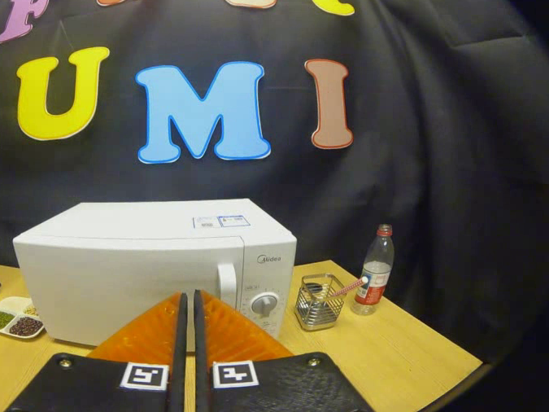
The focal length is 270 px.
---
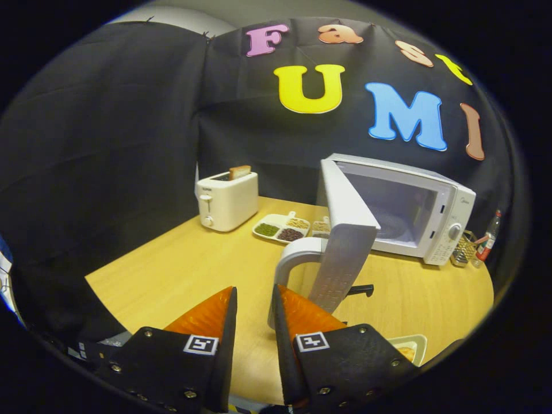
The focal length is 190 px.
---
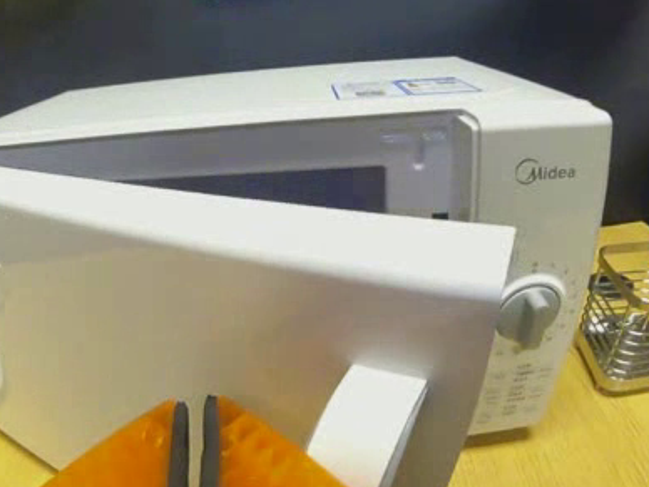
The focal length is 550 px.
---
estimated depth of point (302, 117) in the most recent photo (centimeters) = 24.7
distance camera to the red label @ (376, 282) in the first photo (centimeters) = 48.2
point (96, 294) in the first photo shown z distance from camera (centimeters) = 28.4
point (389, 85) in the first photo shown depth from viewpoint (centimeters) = 71.7
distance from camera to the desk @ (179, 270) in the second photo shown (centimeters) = 38.0
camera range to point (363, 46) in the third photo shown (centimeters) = 56.7
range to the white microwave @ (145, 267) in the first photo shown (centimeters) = 29.6
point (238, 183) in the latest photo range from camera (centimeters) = 26.1
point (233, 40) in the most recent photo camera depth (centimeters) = 57.0
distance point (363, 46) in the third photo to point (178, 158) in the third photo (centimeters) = 39.1
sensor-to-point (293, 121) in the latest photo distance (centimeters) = 24.6
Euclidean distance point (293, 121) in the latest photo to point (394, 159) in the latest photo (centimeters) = 5.2
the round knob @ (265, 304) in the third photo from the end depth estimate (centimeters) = 34.9
